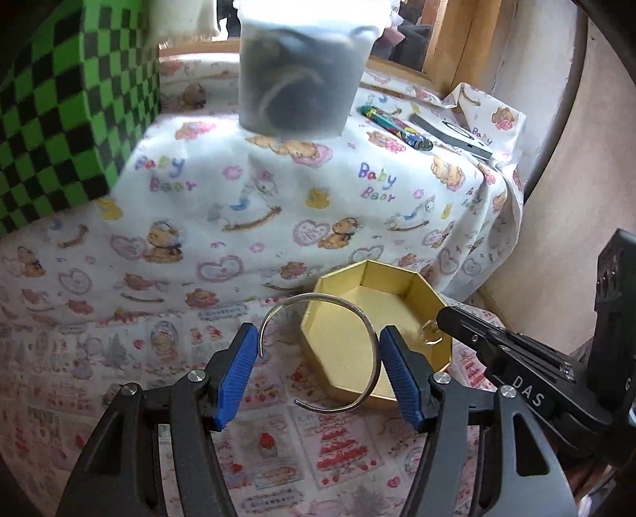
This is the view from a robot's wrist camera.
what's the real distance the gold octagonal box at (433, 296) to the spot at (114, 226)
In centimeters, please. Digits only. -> 25
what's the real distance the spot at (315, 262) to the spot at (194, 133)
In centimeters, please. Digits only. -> 14
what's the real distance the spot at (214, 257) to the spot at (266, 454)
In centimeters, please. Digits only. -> 15
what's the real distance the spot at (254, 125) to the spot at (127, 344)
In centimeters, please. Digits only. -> 21
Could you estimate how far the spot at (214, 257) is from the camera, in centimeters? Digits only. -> 16
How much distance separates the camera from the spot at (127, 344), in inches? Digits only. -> 6
